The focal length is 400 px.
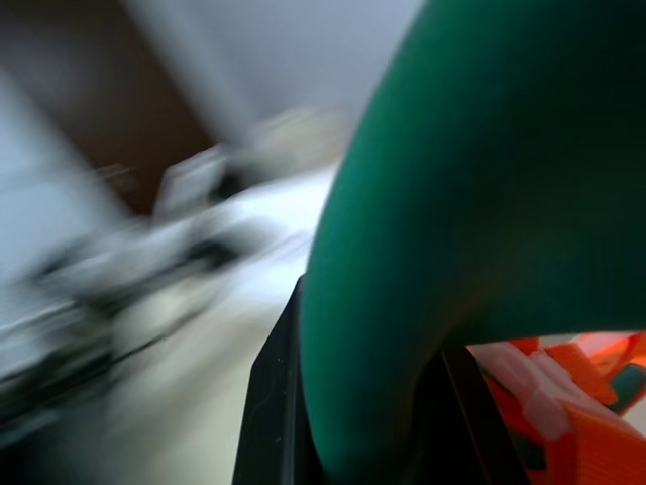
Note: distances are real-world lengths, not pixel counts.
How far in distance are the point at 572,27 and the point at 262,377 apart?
0.06 metres

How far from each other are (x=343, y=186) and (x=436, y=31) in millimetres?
22

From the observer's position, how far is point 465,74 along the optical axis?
4.6cm

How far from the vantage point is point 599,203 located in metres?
0.06

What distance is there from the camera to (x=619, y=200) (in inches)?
2.13

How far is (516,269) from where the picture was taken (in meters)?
0.06

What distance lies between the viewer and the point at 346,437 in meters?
0.06

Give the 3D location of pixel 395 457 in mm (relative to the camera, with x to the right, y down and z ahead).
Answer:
(12, 34, 63)

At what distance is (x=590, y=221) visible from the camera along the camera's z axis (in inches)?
2.23

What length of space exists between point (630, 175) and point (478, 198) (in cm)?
2.0

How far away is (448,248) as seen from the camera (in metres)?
0.06

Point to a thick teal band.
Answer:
(444, 221)

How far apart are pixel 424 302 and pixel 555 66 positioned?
33mm

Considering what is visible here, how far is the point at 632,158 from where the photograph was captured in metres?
0.05

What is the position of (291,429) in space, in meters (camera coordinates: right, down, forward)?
(-0.004, 0.028, 0.058)
